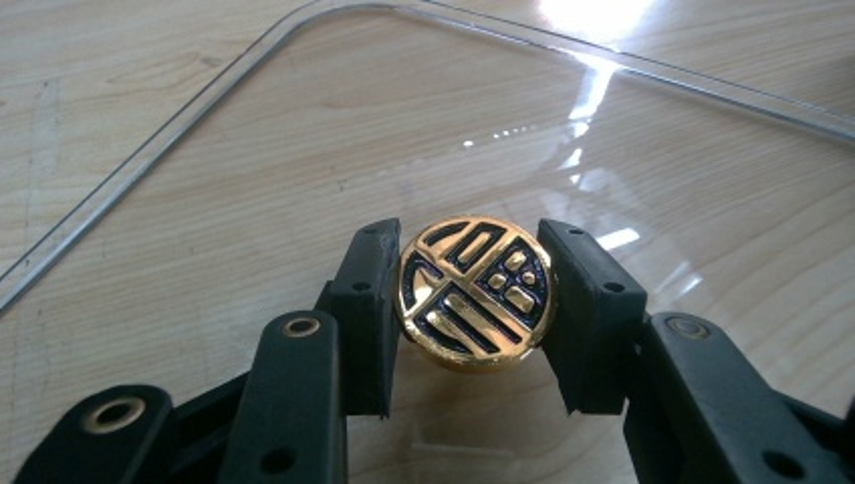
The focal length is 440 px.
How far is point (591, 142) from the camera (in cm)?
15.1
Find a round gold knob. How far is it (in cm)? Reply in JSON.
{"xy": [474, 295], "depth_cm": 7.5}
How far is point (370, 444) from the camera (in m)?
0.10
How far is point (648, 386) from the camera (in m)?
0.07
